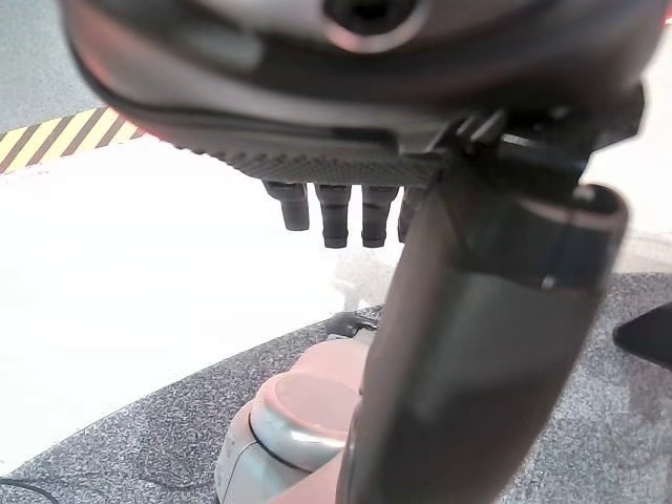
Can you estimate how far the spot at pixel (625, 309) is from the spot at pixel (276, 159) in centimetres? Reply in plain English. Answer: About 70.7 centimetres apart.
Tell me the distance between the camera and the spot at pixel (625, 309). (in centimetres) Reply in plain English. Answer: 56.1 centimetres.
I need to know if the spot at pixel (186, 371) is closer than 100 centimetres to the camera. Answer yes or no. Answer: Yes.
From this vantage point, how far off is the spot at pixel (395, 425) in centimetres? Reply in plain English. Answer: It's 8.3 centimetres away.
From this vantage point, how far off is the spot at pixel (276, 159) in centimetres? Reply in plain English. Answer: About 7.5 centimetres from the camera.
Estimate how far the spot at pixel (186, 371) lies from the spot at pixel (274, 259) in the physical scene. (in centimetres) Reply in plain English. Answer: 23.2 centimetres or so.
